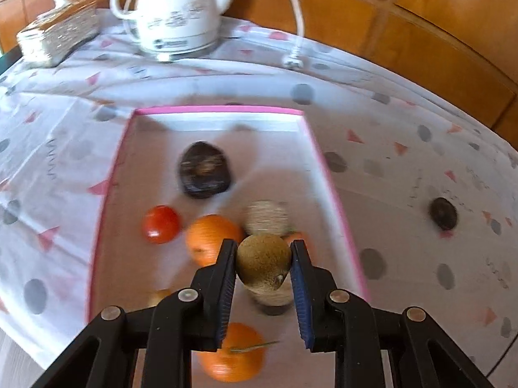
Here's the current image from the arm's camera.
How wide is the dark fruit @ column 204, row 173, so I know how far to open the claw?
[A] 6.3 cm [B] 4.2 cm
[B]
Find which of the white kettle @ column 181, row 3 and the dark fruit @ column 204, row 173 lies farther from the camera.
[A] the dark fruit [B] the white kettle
[B]
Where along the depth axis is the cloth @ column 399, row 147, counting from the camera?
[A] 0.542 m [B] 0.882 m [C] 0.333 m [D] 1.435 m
[C]
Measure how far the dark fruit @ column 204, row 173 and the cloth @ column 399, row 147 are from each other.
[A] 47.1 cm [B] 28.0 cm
[B]
